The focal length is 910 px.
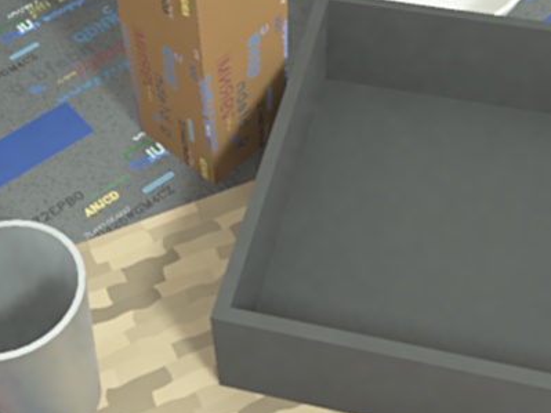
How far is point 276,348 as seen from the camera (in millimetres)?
463

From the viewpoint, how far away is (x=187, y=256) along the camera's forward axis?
569 millimetres

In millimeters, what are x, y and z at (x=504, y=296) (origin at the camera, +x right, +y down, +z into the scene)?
(137, 54, 544)

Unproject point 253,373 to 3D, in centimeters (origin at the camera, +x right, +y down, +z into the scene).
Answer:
(-1.2, 9.1, 49.1)

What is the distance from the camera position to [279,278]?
554 mm

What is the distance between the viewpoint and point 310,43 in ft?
1.891

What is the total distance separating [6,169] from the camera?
0.615 metres

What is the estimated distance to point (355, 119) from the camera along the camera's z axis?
24.97 inches

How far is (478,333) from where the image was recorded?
529 millimetres

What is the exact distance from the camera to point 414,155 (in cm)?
61.3

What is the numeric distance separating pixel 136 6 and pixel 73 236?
153 millimetres

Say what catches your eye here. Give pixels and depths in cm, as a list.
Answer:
- cup (10, 311): 48.4 cm
